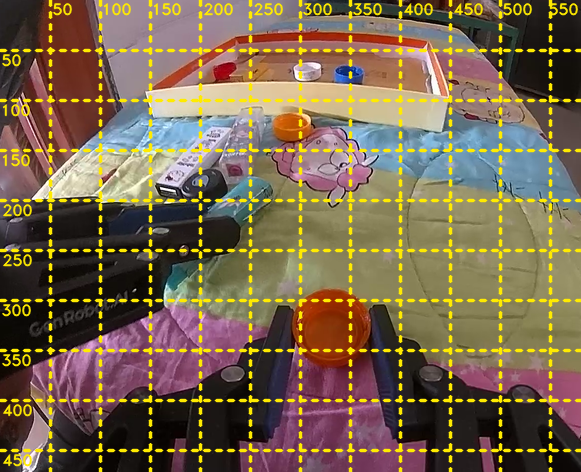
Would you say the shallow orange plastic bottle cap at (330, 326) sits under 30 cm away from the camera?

Yes.

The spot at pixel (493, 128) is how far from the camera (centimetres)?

23.3 cm.

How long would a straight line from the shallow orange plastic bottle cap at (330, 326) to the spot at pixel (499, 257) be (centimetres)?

10.5 cm.

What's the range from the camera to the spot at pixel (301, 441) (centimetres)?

10.0 cm.

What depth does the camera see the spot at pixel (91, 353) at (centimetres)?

13.0 cm.

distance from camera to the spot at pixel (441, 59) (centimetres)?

38.2 cm.

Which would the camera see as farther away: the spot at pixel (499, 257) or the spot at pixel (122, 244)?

The spot at pixel (499, 257).

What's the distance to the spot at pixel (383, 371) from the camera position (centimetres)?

8.4 cm.

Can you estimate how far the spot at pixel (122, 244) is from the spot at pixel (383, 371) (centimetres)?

9.7 cm.

